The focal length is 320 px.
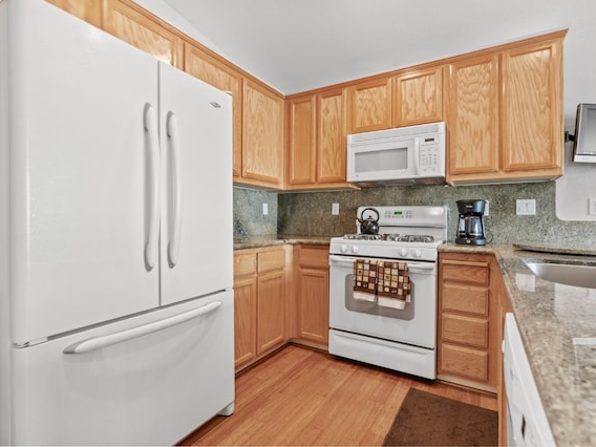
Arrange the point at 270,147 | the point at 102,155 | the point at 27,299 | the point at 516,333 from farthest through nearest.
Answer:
the point at 270,147, the point at 102,155, the point at 27,299, the point at 516,333

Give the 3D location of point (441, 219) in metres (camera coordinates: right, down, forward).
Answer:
(1.12, -0.03, 2.45)

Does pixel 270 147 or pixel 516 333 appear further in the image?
pixel 270 147

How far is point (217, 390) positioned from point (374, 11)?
2.33 metres

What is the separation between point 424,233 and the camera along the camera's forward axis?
2.53 m

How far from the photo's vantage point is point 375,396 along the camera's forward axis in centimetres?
195

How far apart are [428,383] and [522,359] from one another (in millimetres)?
1856

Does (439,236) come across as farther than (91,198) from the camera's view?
Yes

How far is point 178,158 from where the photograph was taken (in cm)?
141

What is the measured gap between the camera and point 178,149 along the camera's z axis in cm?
141

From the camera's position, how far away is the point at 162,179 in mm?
1352

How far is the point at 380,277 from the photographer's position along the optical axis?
7.14 feet

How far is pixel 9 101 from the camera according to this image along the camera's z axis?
998 millimetres

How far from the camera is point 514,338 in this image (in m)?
0.63

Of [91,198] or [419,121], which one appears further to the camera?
[419,121]

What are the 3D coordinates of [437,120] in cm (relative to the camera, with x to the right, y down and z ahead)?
(106, -78, 238)

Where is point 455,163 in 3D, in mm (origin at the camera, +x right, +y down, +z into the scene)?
(1173, -447, 2320)

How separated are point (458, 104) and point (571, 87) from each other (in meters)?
0.76

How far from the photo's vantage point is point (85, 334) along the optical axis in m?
1.13

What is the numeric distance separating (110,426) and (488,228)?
2592 mm

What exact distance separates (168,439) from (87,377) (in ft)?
1.68

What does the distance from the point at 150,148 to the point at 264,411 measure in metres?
1.52

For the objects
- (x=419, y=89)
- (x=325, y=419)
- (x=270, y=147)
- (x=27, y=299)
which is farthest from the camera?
(x=270, y=147)
